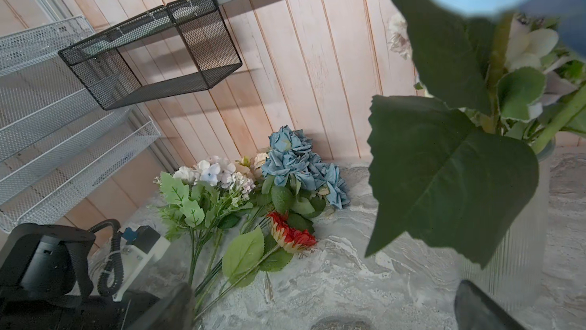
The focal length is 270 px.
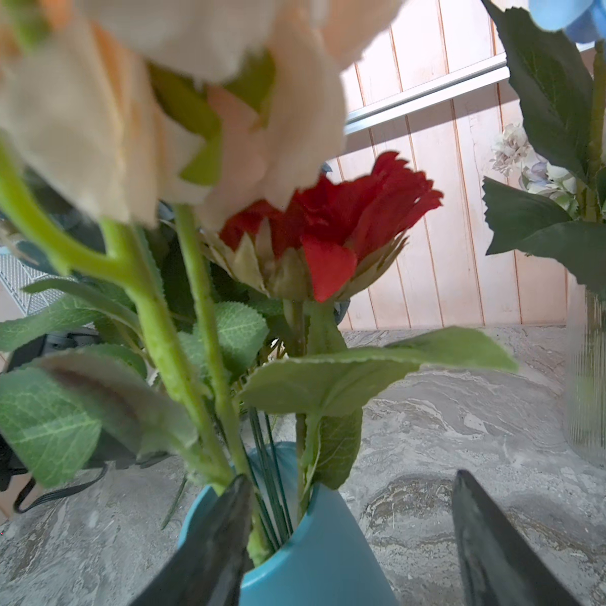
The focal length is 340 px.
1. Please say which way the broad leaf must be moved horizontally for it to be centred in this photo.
left
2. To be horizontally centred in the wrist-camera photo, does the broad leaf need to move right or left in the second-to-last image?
left
